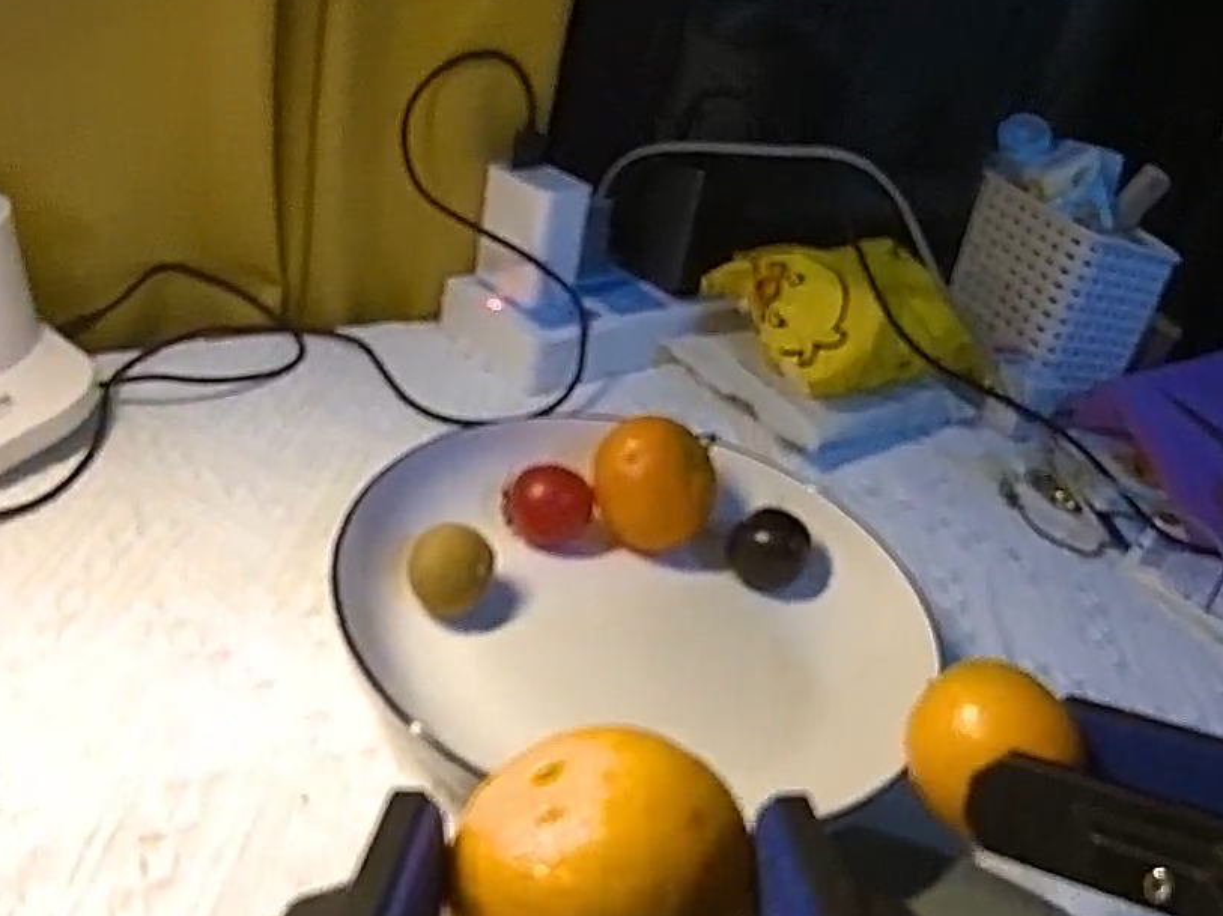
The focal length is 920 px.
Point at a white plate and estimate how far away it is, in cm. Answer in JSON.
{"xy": [795, 688], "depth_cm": 27.7}
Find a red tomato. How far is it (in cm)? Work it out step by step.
Pixel: (543, 506)
Edge pixels: (518, 474), (582, 538)
Size in pixels = sqrt((582 - 518)^2 + (538 - 474)^2) = 91 px
True size: about 2.9 cm
Depth = focal length * true size / size in pixels = 920 * 2.9 / 91 = 29.3 cm
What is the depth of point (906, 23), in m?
0.52
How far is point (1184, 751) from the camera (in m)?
0.15
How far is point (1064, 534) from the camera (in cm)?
38.7
